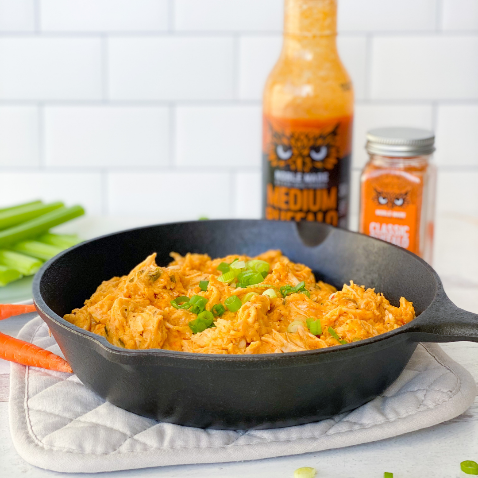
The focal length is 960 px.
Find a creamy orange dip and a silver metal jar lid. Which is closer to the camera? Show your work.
Creamy orange dip: at (240, 327), depth ≈ 47.2 cm
Silver metal jar lid: at (400, 142), depth ≈ 59.6 cm
Comparison: 47.2 < 59.6
Closer to the camera: creamy orange dip
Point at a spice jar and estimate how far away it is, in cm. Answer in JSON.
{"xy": [399, 189], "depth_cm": 60.9}
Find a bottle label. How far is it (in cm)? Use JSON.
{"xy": [306, 169], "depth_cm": 63.2}
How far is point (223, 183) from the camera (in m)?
0.811
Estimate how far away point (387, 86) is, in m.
0.772
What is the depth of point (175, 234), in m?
0.602
